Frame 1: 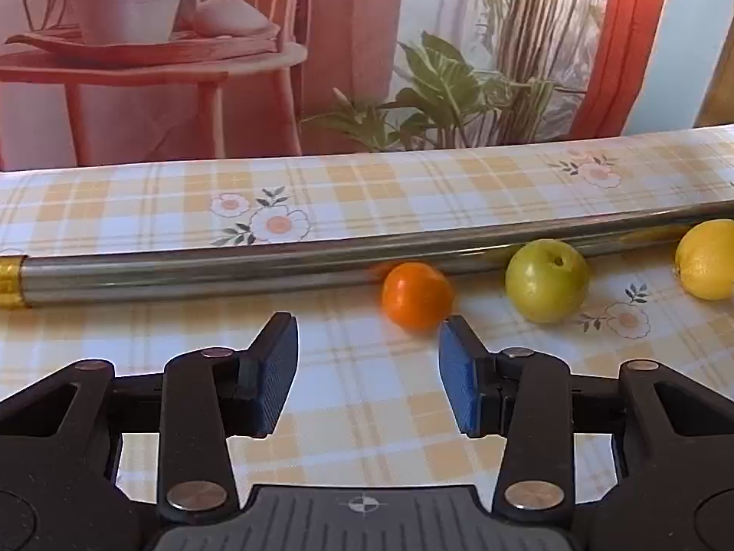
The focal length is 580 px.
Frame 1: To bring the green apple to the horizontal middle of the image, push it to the left.
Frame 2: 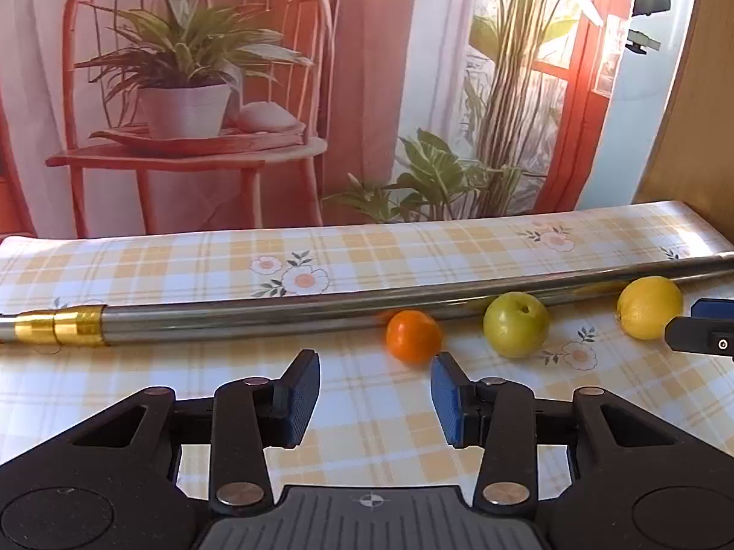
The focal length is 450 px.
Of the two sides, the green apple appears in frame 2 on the right.
